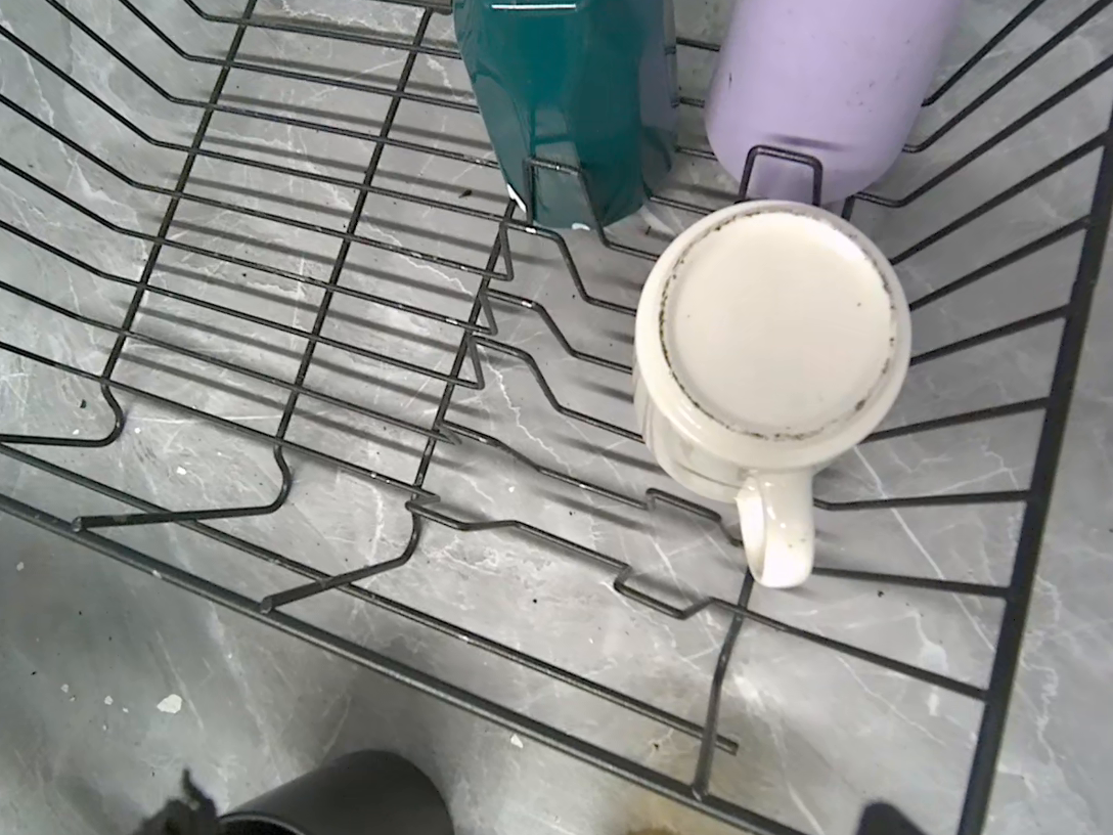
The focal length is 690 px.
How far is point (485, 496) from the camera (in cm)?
33.1
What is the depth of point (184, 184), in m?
0.399
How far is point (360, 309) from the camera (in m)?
0.361
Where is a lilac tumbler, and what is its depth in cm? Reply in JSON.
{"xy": [845, 13], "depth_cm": 21.3}
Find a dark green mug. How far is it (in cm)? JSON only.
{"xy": [566, 46], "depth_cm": 22.2}
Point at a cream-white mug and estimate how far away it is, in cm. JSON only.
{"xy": [768, 333], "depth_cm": 20.9}
